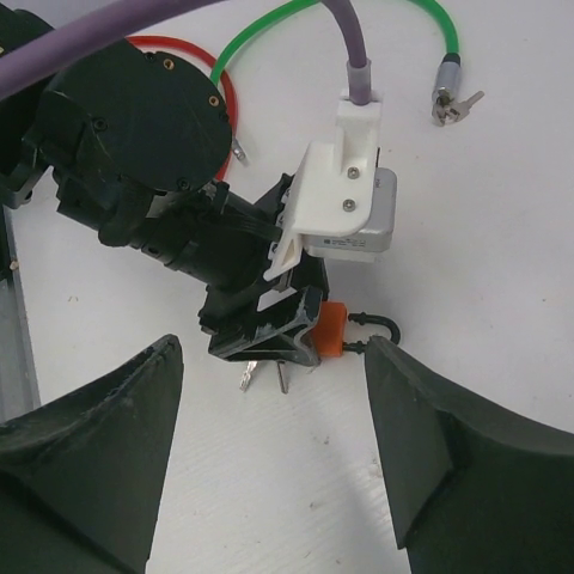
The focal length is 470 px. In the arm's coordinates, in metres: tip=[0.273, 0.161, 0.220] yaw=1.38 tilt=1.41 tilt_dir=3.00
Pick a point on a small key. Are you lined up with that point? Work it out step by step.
Small key: at (459, 110)
Going straight down, the gripper lands at: (360, 458)
Error right in the picture: about 0.119 m
Error up in the picture: about 0.306 m
Picture right, in the arm's axes = (cos(yaw), sin(yaw)) = (cos(1.38), sin(1.38)) = (0.190, 0.982)
Picture up, in the arm's axes = (-sin(yaw), cos(yaw)) = (-0.982, 0.190)
Move = error right * picture right + error up * picture up = 0.119 * (0.190, 0.982) + 0.306 * (-0.982, 0.190) = (-0.278, 0.175) m
New position = tip + move = (0.273, 0.161) + (-0.278, 0.175) = (-0.005, 0.336) m
Length of the move = sqrt((-0.278)^2 + 0.175^2) = 0.328 m
Lined up (within 0.02 m)? 0.328 >= 0.02, so no
